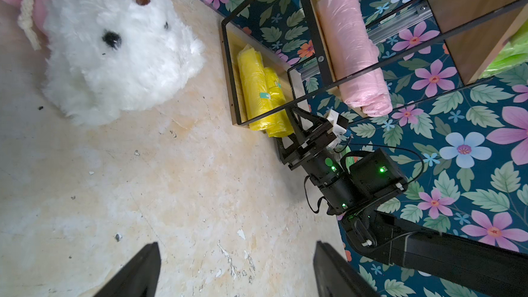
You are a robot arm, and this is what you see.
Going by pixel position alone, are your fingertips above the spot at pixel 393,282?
Yes.
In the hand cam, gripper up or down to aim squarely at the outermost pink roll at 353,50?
Up.
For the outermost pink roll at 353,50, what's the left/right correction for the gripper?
Right by 148mm.
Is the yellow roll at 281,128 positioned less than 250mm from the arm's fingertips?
No.
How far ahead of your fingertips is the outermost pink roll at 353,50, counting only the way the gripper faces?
222mm.
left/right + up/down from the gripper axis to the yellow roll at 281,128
Right by 80mm / down by 74mm.
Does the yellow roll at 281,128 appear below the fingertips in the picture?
No.
